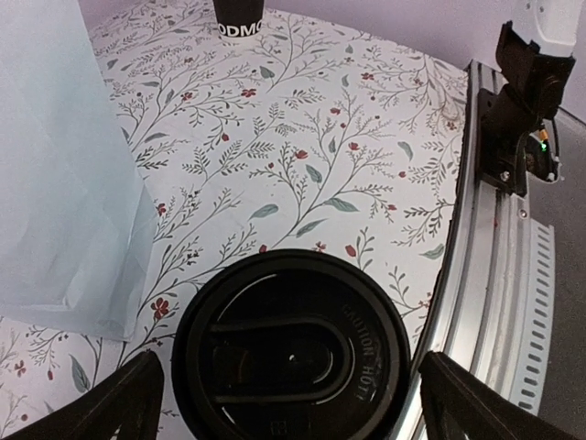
What's the distance from my viewpoint to the surface at (x=320, y=247)?
A: 19 in B: 10 in C: 36 in D: 5 in
-> B
I need the actual distance from the surface at (x=320, y=247) to the surface at (x=404, y=242), not the on-screen one.
A: 3 in B: 5 in
-> A
Q: distance between the surface at (x=378, y=269) and the surface at (x=533, y=291)?
A: 6 in B: 4 in C: 18 in D: 11 in
-> A
How far is it from the surface at (x=389, y=199) over to the surface at (x=61, y=372)?
A: 13 in B: 3 in C: 24 in D: 6 in
-> A
